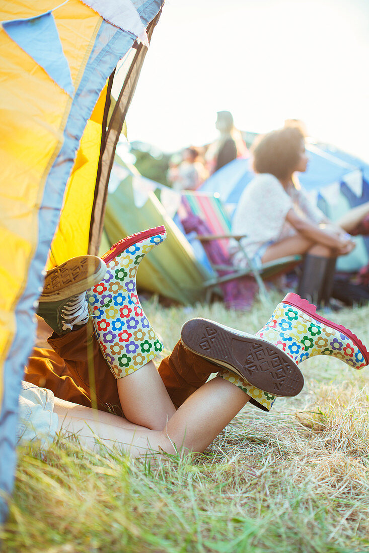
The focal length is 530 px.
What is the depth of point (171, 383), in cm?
133.0
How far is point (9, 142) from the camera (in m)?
1.08
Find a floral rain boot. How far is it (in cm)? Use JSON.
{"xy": [124, 305], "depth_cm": 127.8}
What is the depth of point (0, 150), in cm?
106.7
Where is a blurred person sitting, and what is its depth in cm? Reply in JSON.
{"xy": [288, 214], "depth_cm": 277.5}
